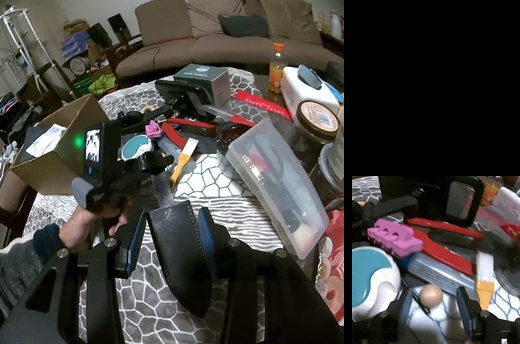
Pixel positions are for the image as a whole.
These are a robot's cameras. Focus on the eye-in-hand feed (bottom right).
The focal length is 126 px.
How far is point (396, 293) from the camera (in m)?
0.110
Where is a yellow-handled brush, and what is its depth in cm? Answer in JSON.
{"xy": [483, 278], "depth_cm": 12.7}
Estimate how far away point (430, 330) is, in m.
0.109
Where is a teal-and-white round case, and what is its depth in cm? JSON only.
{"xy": [363, 278], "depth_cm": 10.4}
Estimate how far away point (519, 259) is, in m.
0.143
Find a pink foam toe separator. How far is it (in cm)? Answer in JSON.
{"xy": [394, 238], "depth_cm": 11.9}
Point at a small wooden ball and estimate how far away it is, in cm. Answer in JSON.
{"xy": [430, 295], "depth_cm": 11.8}
